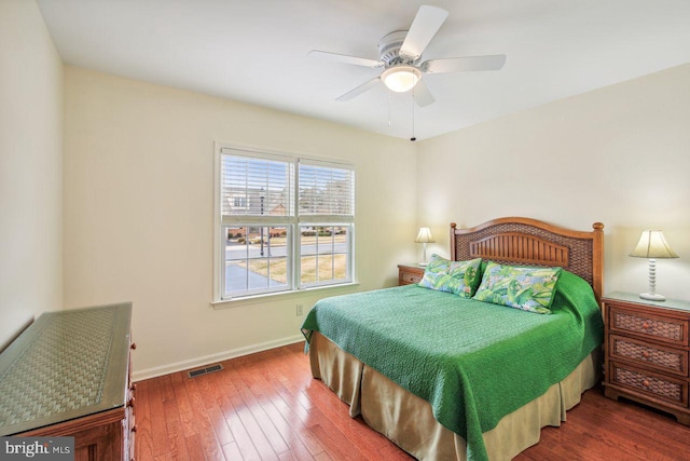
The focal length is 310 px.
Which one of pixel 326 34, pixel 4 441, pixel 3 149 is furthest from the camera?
pixel 326 34

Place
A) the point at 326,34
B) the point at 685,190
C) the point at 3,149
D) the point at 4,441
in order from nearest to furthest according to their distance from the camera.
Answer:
1. the point at 4,441
2. the point at 3,149
3. the point at 326,34
4. the point at 685,190

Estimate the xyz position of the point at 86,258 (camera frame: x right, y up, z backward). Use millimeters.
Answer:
(-2100, -228, -2494)

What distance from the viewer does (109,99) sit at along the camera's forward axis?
2557 mm

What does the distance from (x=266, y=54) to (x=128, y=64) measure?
3.68ft

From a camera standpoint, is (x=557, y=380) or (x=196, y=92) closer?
(x=557, y=380)

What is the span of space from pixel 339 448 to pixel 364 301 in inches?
43.5

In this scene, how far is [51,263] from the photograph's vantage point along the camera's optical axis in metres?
2.11

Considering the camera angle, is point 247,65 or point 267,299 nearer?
point 247,65

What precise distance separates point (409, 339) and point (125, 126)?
2.85 metres

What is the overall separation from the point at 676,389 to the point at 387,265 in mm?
2865

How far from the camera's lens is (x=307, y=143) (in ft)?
11.8

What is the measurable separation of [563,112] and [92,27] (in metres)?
3.95

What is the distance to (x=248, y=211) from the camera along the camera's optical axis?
128 inches

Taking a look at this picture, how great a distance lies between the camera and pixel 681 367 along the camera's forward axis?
2.13 metres

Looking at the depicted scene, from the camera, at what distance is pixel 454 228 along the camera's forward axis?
13.0ft

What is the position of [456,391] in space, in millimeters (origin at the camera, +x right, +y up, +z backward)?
(564, -812, -1551)

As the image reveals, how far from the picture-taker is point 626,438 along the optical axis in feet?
6.48

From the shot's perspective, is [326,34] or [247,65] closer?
[326,34]

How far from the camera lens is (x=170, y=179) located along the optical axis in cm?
282

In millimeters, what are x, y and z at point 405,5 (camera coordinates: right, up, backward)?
(347, 1278, -1748)

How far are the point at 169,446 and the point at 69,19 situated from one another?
2.72m

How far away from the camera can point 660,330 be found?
2225 mm
